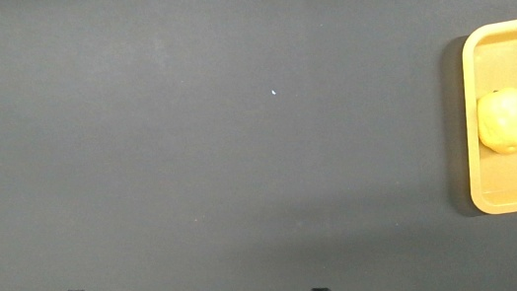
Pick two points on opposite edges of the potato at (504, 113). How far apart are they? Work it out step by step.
Actual size ≈ 8.7 cm
Edges: (503, 89), (507, 153)
Size in pixels = √((507 - 503)² + (153 - 89)²) = 64 px
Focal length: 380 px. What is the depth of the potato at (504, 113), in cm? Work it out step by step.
Depth = focal length · actual size / size in pixels = 380 · 8.7 / 64 = 51.7 cm
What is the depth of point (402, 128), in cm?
55.9
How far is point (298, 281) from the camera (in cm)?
60.4
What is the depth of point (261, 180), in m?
0.580
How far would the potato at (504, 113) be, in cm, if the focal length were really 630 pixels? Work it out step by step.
Depth = focal length · actual size / size in pixels = 630 · 8.7 / 64 = 85.6 cm
